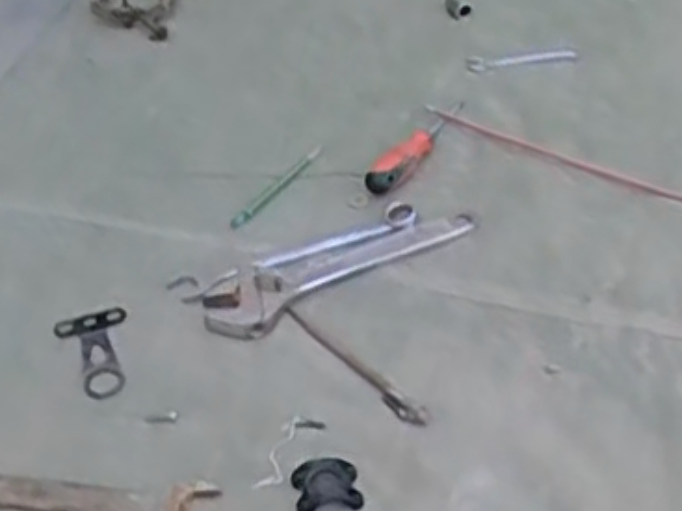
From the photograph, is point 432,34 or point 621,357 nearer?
point 621,357

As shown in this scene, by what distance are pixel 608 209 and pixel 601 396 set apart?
223mm

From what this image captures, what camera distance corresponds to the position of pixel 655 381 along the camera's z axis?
92.8cm

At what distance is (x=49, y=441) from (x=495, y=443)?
35.7cm

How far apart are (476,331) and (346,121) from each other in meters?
0.34

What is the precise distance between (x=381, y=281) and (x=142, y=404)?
0.26 metres

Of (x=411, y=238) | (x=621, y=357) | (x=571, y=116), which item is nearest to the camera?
(x=621, y=357)

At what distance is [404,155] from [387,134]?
0.320 feet

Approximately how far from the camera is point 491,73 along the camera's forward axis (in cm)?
130.5

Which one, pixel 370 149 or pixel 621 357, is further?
pixel 370 149

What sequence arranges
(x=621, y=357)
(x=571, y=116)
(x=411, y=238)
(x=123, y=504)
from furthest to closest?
(x=571, y=116) > (x=411, y=238) > (x=621, y=357) > (x=123, y=504)

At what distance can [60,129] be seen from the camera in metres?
1.18

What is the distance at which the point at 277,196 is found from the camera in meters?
1.10

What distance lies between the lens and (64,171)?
3.705 ft

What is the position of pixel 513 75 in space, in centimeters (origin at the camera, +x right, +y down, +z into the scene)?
(20.6, -21.5, 130.3)

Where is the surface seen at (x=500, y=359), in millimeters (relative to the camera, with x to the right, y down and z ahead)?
(138, 90, 950)

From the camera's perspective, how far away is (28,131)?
1.18m

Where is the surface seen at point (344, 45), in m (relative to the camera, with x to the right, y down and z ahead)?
(0.005, -0.261, 1.349)

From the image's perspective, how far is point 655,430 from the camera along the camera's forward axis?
2.949 feet

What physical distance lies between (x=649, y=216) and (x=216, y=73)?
54.0cm

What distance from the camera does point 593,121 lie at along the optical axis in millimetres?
1254

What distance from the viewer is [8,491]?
0.81 m

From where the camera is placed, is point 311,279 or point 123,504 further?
point 311,279
